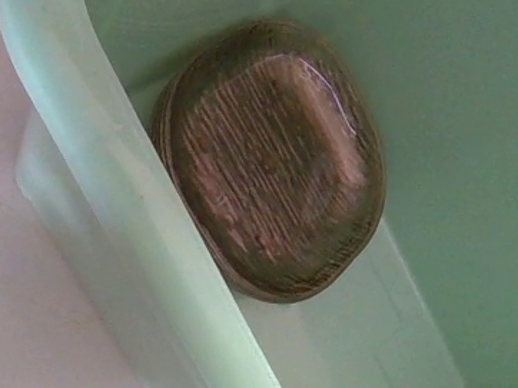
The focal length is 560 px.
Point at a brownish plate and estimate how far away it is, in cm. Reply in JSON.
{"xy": [264, 132], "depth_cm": 30.9}
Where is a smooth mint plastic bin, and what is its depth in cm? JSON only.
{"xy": [511, 301], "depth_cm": 35.2}
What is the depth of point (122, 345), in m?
0.299
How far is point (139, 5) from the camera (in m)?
0.197
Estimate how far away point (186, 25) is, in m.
0.258
